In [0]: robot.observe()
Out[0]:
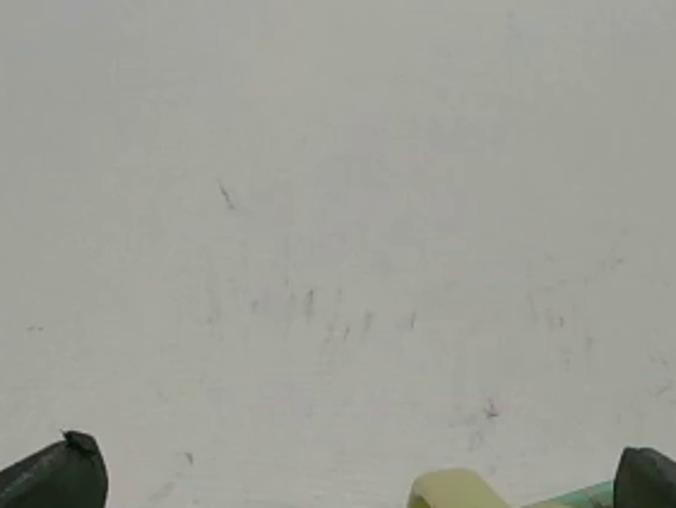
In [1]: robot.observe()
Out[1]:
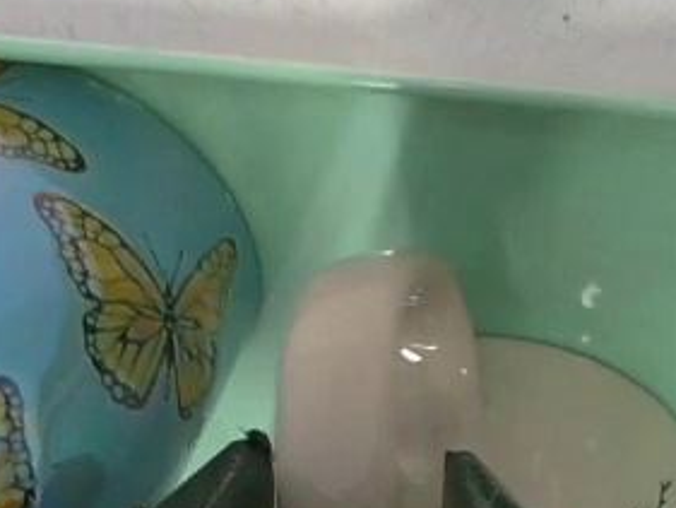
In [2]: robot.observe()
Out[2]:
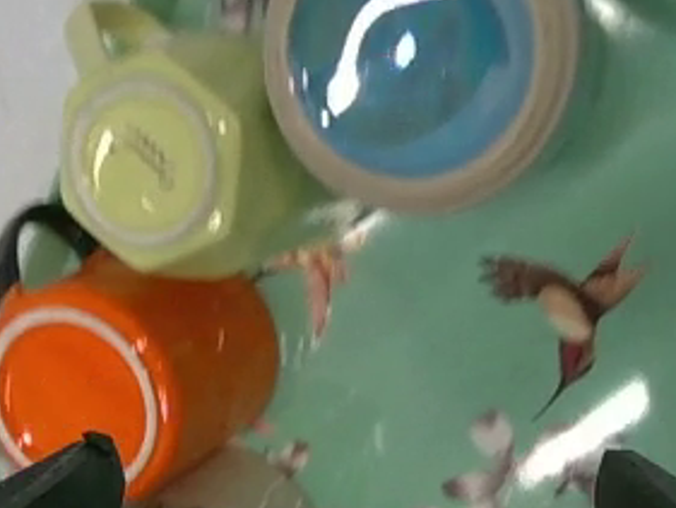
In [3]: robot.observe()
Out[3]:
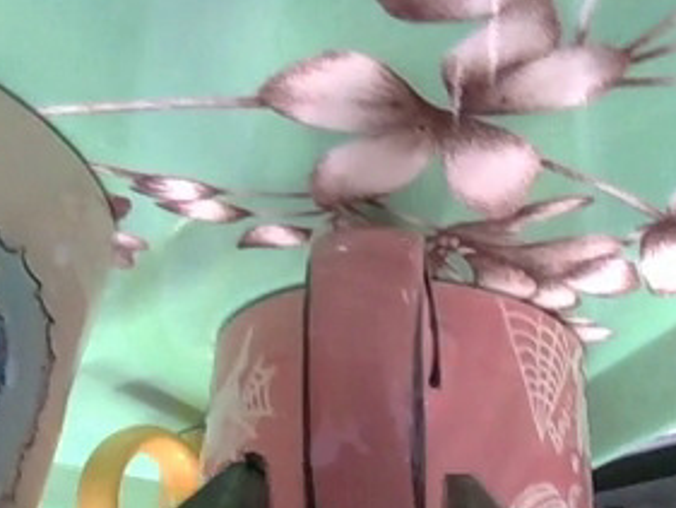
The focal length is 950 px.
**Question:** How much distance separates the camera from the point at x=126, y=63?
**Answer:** 0.140 m

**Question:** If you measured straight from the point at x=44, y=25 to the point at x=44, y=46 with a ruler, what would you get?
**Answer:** 0.004 m

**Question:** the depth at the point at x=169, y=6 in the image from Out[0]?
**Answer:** 0.451 m

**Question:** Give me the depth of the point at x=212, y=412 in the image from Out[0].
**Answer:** 0.294 m

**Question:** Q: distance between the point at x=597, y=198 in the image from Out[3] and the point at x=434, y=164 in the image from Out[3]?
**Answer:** 0.029 m

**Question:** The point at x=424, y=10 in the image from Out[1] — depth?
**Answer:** 0.158 m

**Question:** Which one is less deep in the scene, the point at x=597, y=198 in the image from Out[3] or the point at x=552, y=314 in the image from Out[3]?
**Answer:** The point at x=597, y=198 in the image from Out[3]

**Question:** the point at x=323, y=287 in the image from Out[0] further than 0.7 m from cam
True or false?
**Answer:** False

